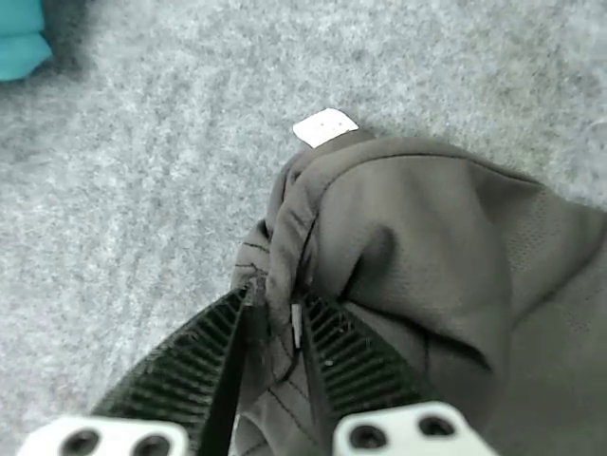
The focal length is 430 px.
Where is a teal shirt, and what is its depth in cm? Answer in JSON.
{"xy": [24, 47], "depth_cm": 11.8}
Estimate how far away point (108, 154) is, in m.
0.139
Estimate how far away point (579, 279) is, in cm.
13.5
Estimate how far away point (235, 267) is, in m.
0.141
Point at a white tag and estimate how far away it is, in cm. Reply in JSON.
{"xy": [327, 123], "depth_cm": 13.7}
